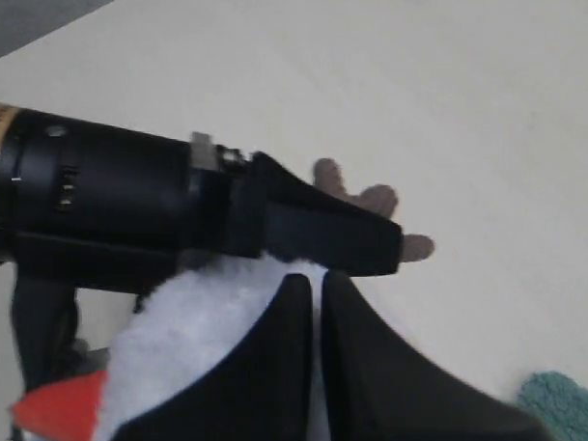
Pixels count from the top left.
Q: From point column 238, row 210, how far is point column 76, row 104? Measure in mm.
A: Straight line: 399 millimeters.
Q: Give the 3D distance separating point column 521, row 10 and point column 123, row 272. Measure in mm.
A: Looks like 445 millimeters.
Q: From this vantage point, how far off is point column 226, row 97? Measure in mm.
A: Somewhere near 442 millimeters.
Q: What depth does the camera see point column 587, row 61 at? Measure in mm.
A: Looks like 396 millimeters.
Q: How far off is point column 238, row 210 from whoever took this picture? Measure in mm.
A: I'd estimate 139 millimeters.
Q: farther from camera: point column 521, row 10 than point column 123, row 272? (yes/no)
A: yes
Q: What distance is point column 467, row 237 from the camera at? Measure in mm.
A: 334 millimeters from the camera.
